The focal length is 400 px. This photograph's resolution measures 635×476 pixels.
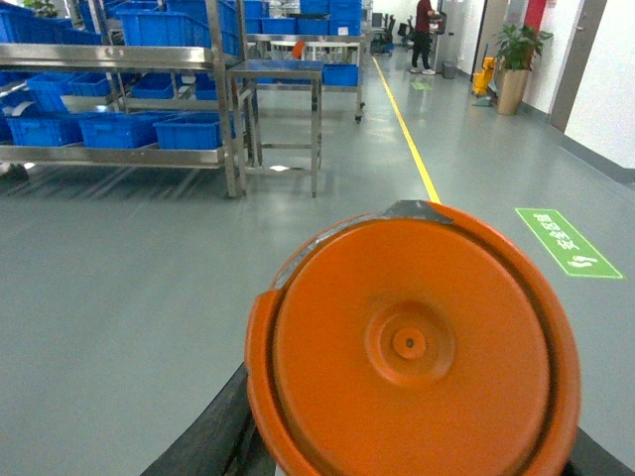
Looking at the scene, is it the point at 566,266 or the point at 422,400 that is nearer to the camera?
the point at 422,400

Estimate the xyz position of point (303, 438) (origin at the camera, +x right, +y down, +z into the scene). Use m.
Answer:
(-0.004, 0.031, 0.065)

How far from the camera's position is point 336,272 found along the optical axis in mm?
69

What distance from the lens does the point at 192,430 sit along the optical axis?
69mm

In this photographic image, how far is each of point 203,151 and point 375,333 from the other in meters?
2.424

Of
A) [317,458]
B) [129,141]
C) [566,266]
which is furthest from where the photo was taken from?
[129,141]

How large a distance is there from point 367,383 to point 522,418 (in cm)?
2.6

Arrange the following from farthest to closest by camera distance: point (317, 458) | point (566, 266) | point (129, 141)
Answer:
point (129, 141) → point (566, 266) → point (317, 458)

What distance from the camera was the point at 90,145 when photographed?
2360 millimetres

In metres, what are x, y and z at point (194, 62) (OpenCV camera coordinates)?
(-0.670, -0.956, 2.050)

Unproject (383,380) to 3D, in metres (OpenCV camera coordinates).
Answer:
(0.010, 0.023, 0.068)

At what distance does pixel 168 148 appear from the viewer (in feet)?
7.657

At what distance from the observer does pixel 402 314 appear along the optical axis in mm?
69

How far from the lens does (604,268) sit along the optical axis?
1972mm

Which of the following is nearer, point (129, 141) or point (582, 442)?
point (582, 442)

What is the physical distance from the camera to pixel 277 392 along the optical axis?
0.218ft

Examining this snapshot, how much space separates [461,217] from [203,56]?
7.526 ft

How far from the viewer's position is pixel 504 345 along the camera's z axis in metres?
0.067

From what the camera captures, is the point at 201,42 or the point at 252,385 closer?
the point at 252,385

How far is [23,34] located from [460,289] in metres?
2.801

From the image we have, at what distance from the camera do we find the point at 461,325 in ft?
0.223

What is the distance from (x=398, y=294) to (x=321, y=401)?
22 millimetres
